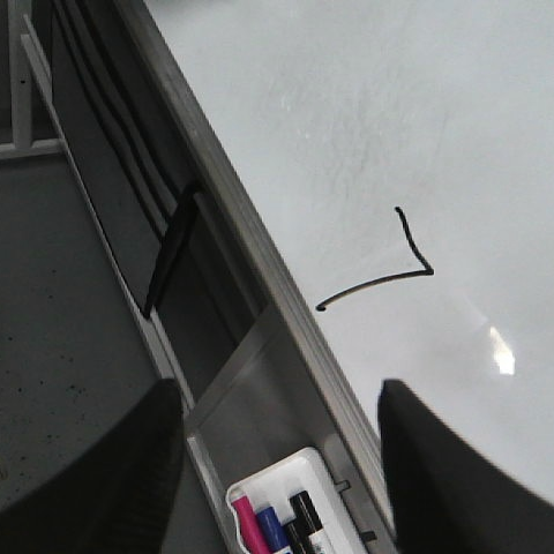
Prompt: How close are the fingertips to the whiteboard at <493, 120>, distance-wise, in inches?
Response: approx. 10.4 in

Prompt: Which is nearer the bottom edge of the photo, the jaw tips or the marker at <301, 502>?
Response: the marker at <301, 502>

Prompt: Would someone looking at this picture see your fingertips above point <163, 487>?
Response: yes

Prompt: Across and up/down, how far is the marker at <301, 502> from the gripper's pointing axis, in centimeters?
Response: right 1.1 cm, down 26.3 cm

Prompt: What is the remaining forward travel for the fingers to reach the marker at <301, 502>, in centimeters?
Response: approx. 25.6 cm

